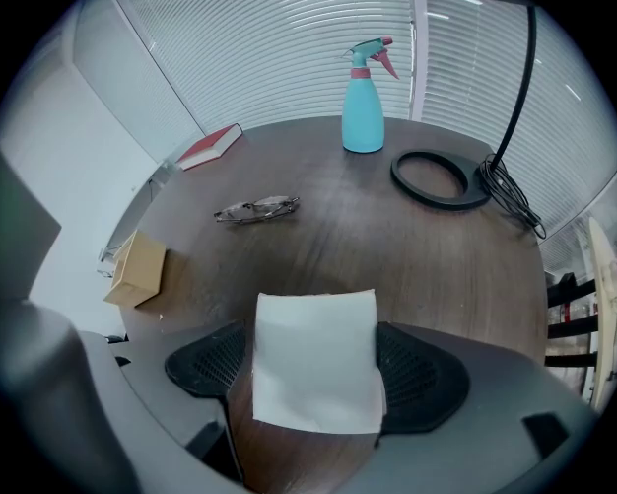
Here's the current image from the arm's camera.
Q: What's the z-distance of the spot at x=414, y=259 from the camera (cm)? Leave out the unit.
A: 14.3
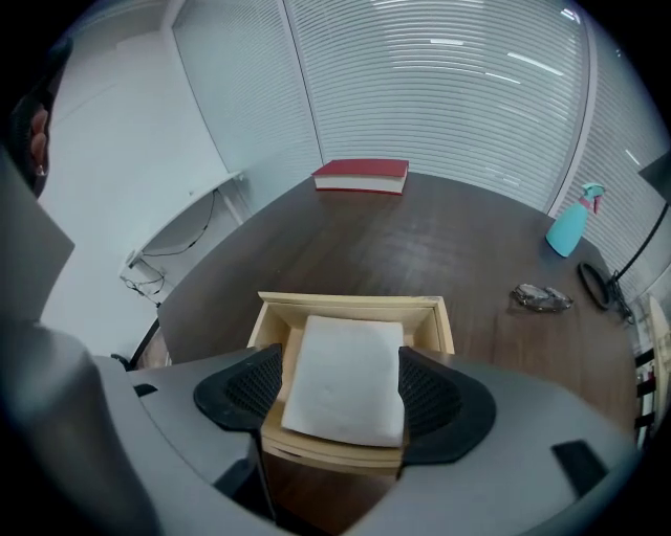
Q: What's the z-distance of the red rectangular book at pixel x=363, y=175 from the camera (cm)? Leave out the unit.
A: 39.9
